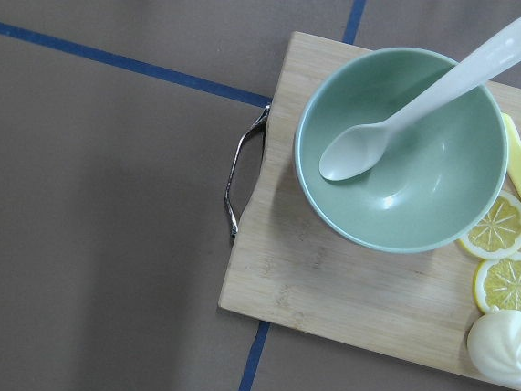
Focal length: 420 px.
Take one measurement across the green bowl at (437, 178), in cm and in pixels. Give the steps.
Actual size: about 13.6 cm
Edge pixels: (322, 84), (480, 218)
Size in pixels = sqrt((480 - 322)^2 + (218 - 84)^2) = 207 px
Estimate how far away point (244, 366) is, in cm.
36.0
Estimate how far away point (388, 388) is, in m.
0.356
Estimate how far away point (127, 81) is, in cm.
36.7
